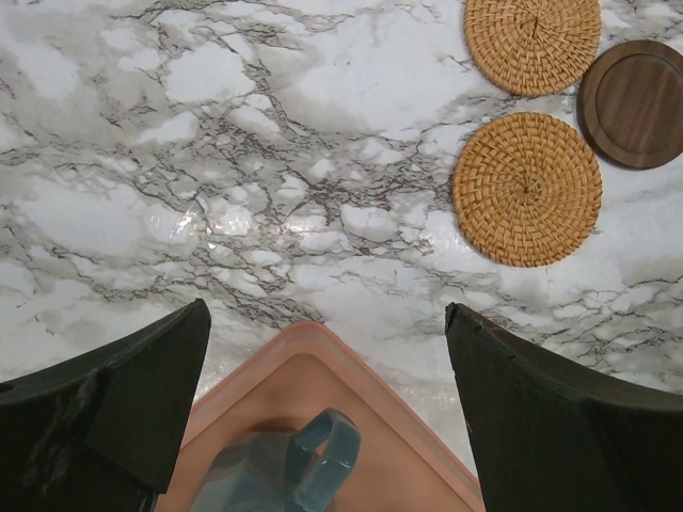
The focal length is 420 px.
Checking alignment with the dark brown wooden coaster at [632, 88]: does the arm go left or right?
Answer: Right
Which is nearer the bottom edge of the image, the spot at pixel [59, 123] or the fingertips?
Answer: The fingertips
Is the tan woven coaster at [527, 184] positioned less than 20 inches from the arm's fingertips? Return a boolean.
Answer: True
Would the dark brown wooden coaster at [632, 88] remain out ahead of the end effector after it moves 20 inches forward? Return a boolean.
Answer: False
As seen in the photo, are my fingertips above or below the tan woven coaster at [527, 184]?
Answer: Below
